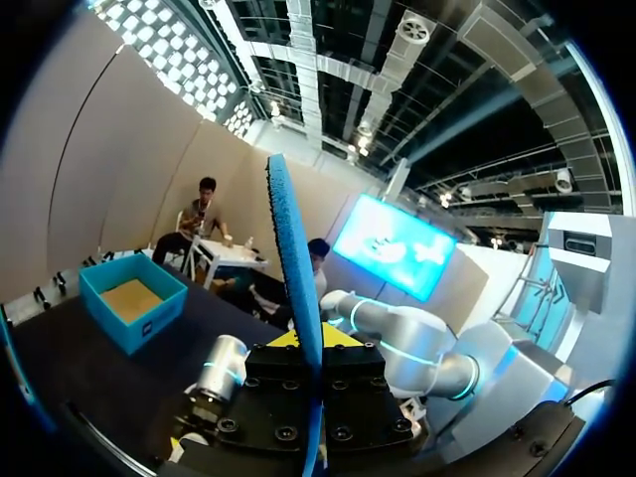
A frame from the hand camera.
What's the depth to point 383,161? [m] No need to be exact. Approx. 6.7 metres
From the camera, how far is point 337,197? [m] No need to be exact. Approx. 2.3 metres
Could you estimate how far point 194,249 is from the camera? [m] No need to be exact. Approx. 1.8 metres
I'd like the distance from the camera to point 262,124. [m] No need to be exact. Approx. 7.0 metres
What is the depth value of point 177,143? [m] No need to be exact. Approx. 1.7 metres
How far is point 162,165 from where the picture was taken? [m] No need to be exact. Approx. 1.7 metres
